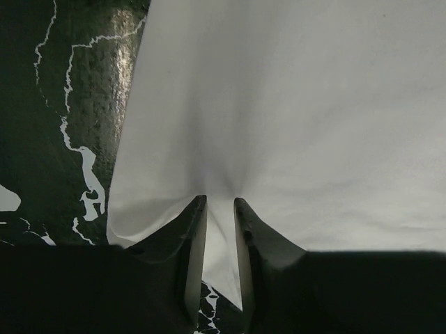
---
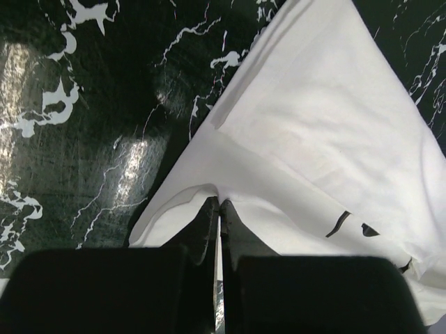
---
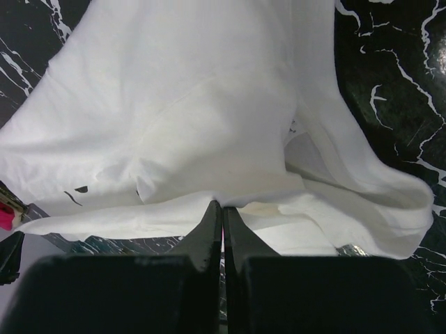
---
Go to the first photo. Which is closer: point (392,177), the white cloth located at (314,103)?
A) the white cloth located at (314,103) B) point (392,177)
A
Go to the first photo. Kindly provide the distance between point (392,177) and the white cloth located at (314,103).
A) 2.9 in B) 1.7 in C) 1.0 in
A
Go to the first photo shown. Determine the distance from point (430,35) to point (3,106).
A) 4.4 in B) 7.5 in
B
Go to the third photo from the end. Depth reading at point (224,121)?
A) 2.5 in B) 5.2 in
B
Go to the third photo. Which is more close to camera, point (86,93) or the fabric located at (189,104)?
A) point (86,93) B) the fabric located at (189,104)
B
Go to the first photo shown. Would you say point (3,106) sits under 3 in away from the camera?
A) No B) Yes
A
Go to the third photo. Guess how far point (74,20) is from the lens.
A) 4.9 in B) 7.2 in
B
